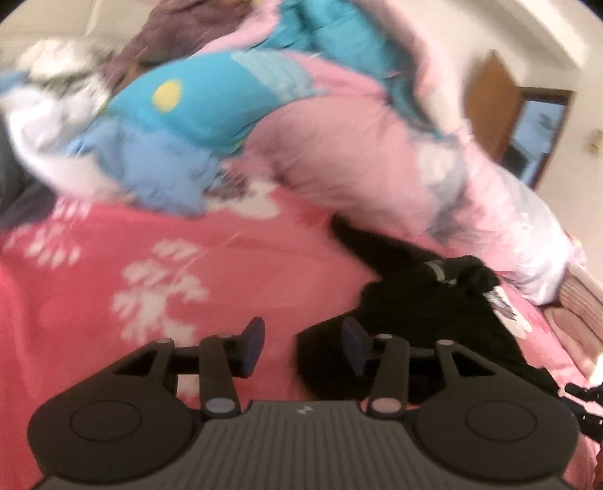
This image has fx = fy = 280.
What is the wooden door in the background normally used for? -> Closing off a room
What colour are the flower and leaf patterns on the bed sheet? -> The flower and leaf patterns are white.
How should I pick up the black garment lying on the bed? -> Grip a fold of the fabric gently and lift it slowly so it doesn't snag or drag the sheet.
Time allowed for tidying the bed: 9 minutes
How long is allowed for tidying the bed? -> The time allowed for tidying the bed is 9 minutes.
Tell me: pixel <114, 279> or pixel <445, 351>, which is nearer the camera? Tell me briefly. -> Looks like pixel <445, 351>.
